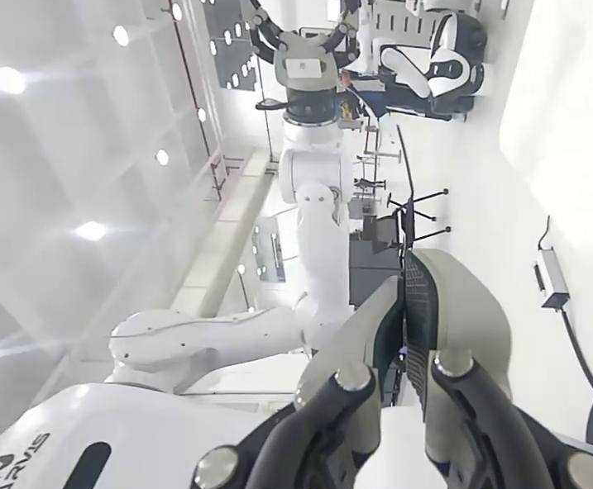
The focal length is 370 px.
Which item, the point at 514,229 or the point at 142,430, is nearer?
the point at 142,430

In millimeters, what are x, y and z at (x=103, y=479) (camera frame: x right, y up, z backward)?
(-180, -237, -418)

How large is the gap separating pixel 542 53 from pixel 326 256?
43.4cm

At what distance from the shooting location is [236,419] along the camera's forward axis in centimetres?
47.8

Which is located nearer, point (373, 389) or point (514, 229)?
point (373, 389)

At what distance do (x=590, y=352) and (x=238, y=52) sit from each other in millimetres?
7576

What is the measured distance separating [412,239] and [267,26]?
364.3 cm

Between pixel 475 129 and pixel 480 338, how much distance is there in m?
3.12

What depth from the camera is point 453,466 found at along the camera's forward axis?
73 mm

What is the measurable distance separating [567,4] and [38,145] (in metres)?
5.77

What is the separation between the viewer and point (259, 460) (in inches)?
2.77

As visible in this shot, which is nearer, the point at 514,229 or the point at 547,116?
the point at 547,116

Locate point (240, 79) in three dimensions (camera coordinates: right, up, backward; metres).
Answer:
(-0.860, 2.969, -7.547)

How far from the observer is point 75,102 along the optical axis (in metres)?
5.66

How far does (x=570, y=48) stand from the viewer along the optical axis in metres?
0.41

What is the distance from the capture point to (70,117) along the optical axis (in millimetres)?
5602

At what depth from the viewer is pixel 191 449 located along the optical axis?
44.1cm

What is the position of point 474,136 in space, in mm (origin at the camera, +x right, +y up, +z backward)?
(1426, 873, -2753)

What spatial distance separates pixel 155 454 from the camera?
43.6cm

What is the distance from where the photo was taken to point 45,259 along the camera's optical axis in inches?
208.46

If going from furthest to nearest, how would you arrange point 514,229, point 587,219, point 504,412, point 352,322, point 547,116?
point 514,229, point 547,116, point 587,219, point 352,322, point 504,412

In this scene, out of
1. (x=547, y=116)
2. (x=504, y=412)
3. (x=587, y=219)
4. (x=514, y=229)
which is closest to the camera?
(x=504, y=412)

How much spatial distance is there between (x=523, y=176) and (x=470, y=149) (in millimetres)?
2635
